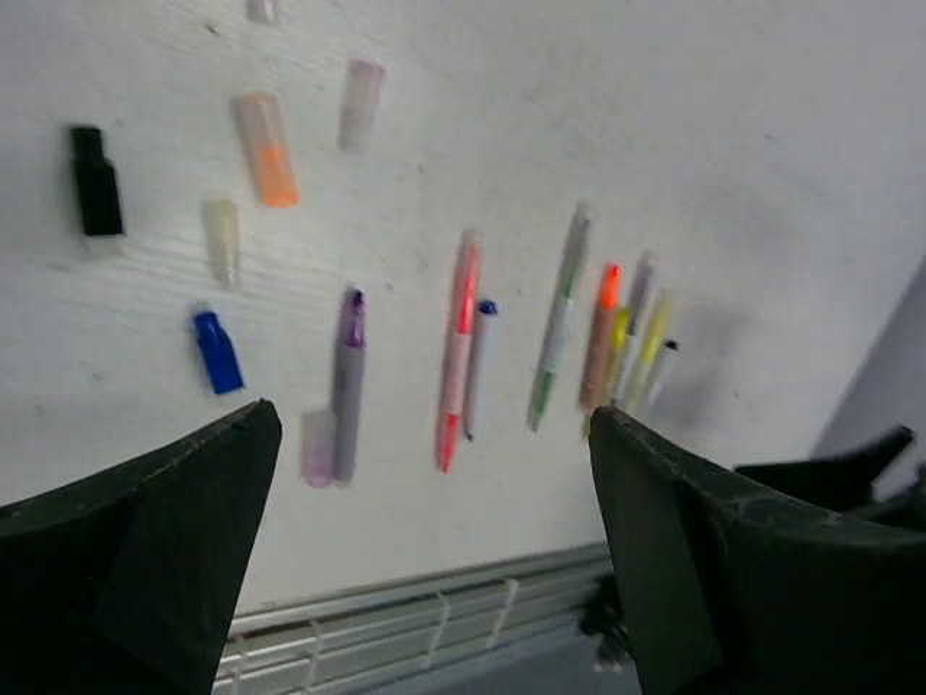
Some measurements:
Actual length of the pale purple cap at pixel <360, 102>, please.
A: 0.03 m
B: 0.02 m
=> A
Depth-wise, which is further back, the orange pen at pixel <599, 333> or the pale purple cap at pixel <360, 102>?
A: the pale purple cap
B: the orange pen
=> B
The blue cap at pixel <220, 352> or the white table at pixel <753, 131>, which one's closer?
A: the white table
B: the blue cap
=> B
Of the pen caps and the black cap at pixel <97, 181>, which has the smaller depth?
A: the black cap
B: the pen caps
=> A
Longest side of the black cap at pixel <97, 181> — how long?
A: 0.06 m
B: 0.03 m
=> B
